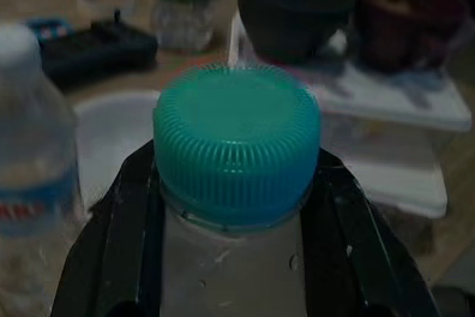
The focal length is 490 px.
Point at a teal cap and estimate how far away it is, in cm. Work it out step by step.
Location: (236, 138)
Edges: (156, 149), (318, 149)
Size in pixels = 318 − 156 = 162 px
Real size ≈ 2.6 cm
Distance from the camera = focal length × real size ÷ size in pixels = 490 × 2.6 ÷ 162 = 7.9 cm
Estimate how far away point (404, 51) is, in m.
0.394
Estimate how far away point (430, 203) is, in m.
0.376
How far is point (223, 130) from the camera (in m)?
0.076
